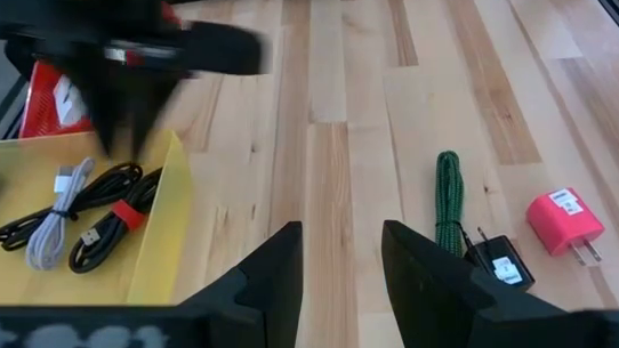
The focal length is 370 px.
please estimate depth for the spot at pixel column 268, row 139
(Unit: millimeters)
about 408 mm
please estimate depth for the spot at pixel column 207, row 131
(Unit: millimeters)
about 430 mm
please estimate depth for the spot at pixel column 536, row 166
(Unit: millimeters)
about 339 mm
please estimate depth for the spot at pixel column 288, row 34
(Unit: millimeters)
about 514 mm
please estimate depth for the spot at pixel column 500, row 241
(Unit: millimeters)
about 274 mm
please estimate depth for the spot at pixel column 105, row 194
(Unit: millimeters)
about 373 mm
